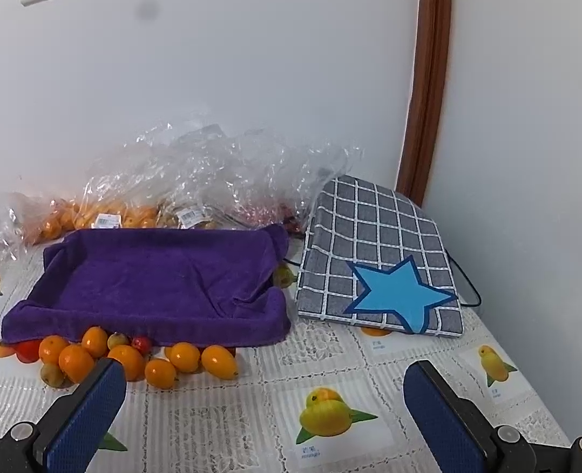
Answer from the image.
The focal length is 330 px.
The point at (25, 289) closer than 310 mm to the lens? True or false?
False

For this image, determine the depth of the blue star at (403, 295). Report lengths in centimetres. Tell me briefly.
Along the camera's viewing axis, the blue star at (403, 295) is 44.2 cm out.

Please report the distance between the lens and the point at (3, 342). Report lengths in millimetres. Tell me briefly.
Looking through the camera, the point at (3, 342) is about 294 mm away.

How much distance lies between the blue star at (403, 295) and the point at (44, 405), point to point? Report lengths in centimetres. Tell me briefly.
Between the blue star at (403, 295) and the point at (44, 405), the distance is 46.9 cm.

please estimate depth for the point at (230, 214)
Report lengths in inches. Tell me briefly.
Seen from the camera, the point at (230, 214) lies at a depth of 22.5 in.

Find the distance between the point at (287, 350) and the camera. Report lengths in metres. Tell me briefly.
The point at (287, 350) is at a depth of 0.371 m.

